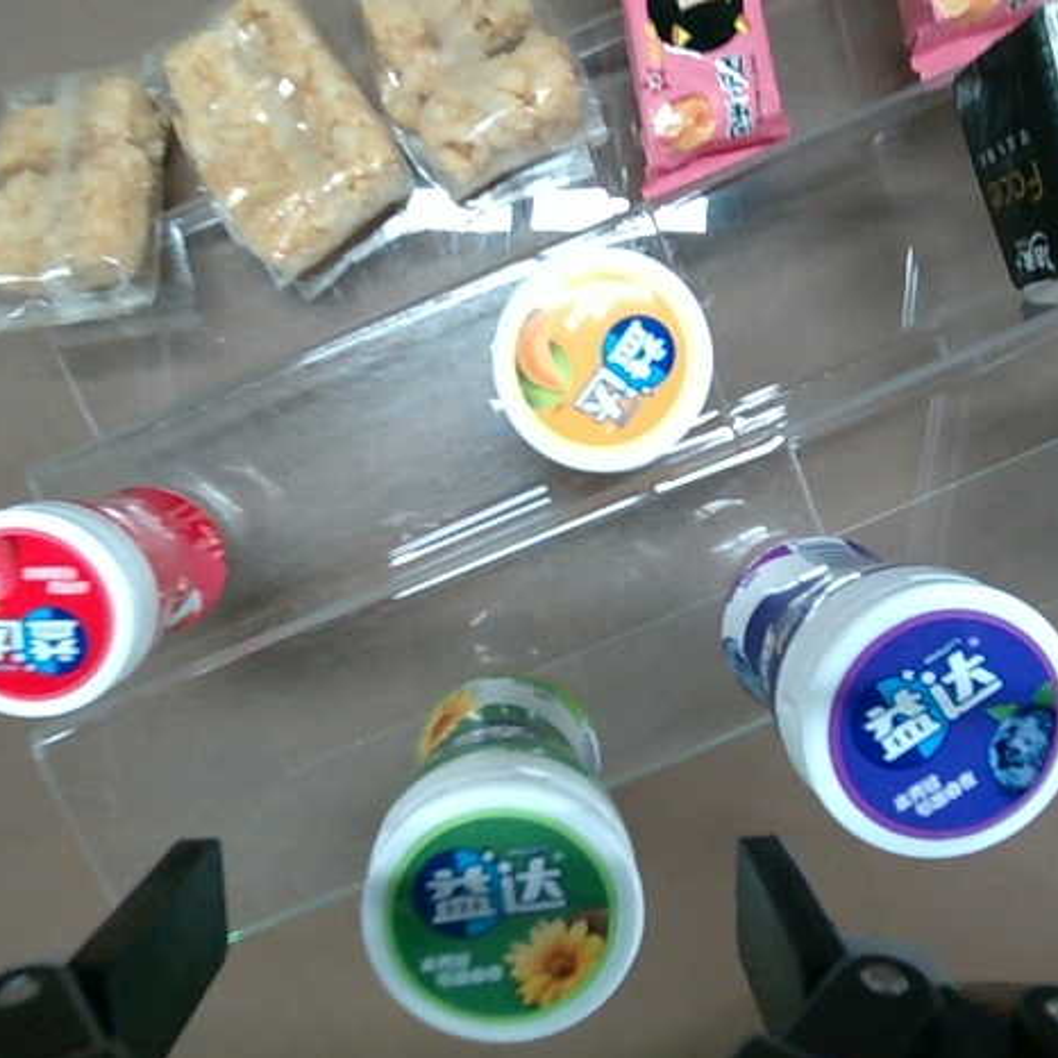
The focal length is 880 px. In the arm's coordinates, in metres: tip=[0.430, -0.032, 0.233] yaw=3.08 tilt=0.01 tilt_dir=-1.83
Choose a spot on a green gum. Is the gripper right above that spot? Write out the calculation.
Green gum: pixel (505, 893)
Going straight down, the gripper lands at: (492, 822)
Offset right in the image ≈ 0.002 m
Offset up in the image ≈ -0.014 m
Image right, in the arm's axes = (cos(yaw), sin(yaw)) = (cos(3.08), sin(3.08)) = (-0.998, 0.062)
Image up, in the arm's axes = (-sin(yaw), cos(yaw)) = (-0.062, -0.998)
Move = offset right * image right + offset up * image up = 0.002 * (-0.998, 0.062) + (-0.014) * (-0.062, -0.998) = (-0.001, 0.014) m
Goal = tip + move = (0.430, -0.032) + (-0.001, 0.014) = (0.429, -0.018) m
Length of the move = sqrt((-0.001)^2 + 0.014^2) = 0.014 m
Lined up (within 0.02 m)? 0.014 < 0.02, so yes
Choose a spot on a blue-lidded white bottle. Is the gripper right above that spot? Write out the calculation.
Blue-lidded white bottle: pixel (931, 711)
Going straight down, the gripper lands at: (492, 822)
Offset right in the image ≈ 0.083 m
Offset up in the image ≈ 0.019 m
Image right, in the arm's axes = (cos(yaw), sin(yaw)) = (cos(3.08), sin(3.08)) = (-0.998, 0.062)
Image up, in the arm's axes = (-sin(yaw), cos(yaw)) = (-0.062, -0.998)
Move = offset right * image right + offset up * image up = 0.083 * (-0.998, 0.062) + 0.019 * (-0.062, -0.998) = (-0.084, -0.014) m
Goal = tip + move = (0.430, -0.032) + (-0.084, -0.014) = (0.346, -0.046) m
Length of the move = sqrt((-0.084)^2 + (-0.014)^2) = 0.085 m
Lined up (within 0.02 m)? 0.085 >= 0.02, so no
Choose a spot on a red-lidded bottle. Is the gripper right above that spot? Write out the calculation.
Red-lidded bottle: pixel (42, 609)
Going straight down, the gripper lands at: (492, 822)
Offset right in the image ≈ -0.117 m
Offset up in the image ≈ 0.032 m
Image right, in the arm's axes = (cos(yaw), sin(yaw)) = (cos(3.08), sin(3.08)) = (-0.998, 0.062)
Image up, in the arm's axes = (-sin(yaw), cos(yaw)) = (-0.062, -0.998)
Move = offset right * image right + offset up * image up = -0.117 * (-0.998, 0.062) + 0.032 * (-0.062, -0.998) = (0.115, -0.039) m
Goal = tip + move = (0.430, -0.032) + (0.115, -0.039) = (0.545, -0.071) m
Length of the move = sqrt(0.115^2 + (-0.039)^2) = 0.121 m
Lined up (within 0.02 m)? 0.121 >= 0.02, so no
